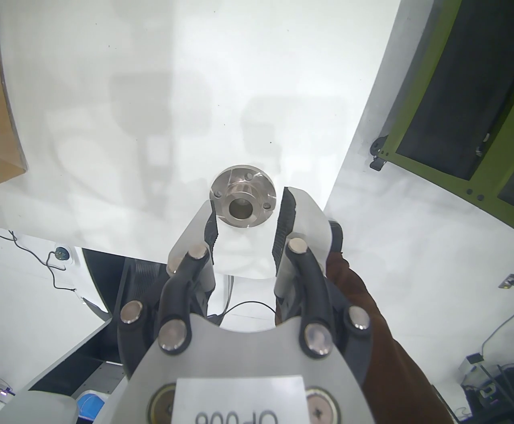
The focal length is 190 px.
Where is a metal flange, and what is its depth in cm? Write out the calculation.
Position in the image: (243, 197)
Opposite edges: (231, 166), (256, 226)
Apparent size = sqrt((256 - 231)**2 + (226 - 166)**2) = 65 px
Actual size ~ 5.3 cm
Depth = focal length * actual size / apparent size = 190 * 5.3 / 65 = 15.5 cm
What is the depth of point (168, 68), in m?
0.12
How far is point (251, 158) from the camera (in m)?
0.15
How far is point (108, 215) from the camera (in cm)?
18.6
